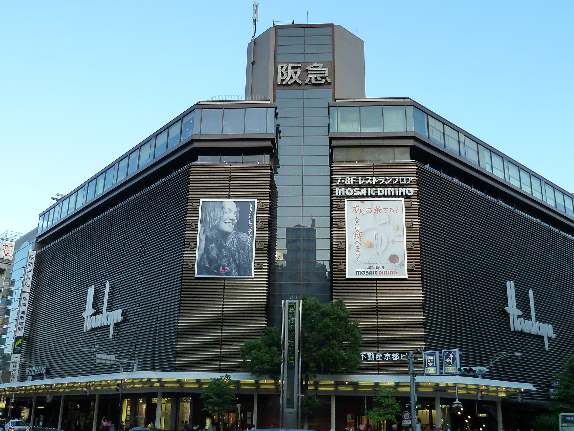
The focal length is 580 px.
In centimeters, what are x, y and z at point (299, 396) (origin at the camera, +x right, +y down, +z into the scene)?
(85, 1254, 3989)

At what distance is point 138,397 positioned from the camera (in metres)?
50.9

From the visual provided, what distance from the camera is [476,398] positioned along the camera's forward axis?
48.4 meters

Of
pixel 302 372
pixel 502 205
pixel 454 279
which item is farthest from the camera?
pixel 502 205

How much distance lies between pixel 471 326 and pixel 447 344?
14.4 feet

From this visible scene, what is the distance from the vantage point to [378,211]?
48973 mm

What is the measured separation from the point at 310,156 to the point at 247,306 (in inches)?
631

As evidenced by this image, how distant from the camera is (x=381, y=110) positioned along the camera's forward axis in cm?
5342

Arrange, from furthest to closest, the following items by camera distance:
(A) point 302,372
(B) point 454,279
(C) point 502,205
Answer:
(C) point 502,205, (B) point 454,279, (A) point 302,372

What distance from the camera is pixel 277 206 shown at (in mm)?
53087

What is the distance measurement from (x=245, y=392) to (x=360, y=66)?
34.2 meters

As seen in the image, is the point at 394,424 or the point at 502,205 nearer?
the point at 394,424

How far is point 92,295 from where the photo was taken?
59276 millimetres

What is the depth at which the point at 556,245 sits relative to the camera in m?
66.2

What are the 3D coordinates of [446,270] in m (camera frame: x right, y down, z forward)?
(13.72, 4.77, 50.06)

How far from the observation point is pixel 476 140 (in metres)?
59.3

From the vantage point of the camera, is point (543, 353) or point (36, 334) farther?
point (36, 334)

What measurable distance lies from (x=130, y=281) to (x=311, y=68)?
89.1 feet

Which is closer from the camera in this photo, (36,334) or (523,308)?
(523,308)

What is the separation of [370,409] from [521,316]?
21.7 m

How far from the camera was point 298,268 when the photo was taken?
167ft

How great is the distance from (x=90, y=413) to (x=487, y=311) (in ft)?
136

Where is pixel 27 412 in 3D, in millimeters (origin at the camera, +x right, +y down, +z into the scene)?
(-32816, 24816, 72634)
